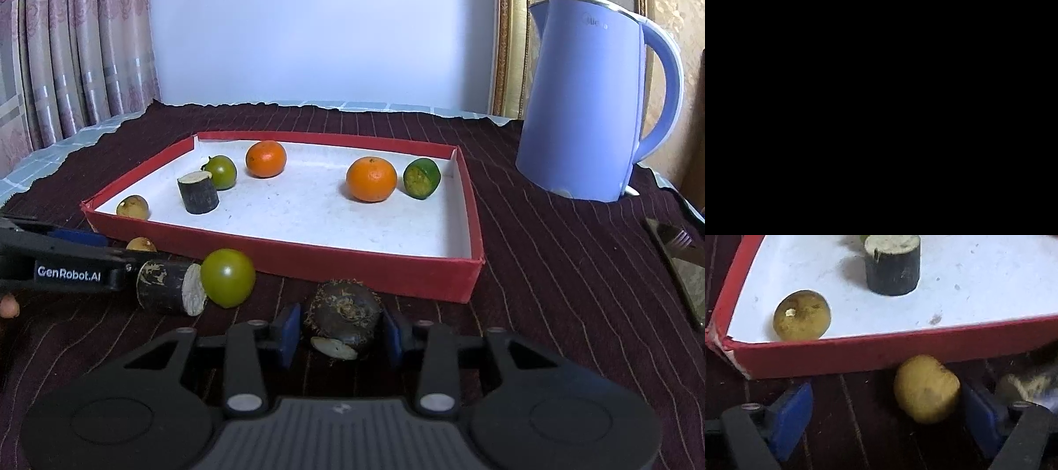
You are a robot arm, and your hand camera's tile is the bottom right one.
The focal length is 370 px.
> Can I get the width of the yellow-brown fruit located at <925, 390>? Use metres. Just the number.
0.030
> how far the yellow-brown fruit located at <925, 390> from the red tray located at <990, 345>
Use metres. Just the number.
0.043
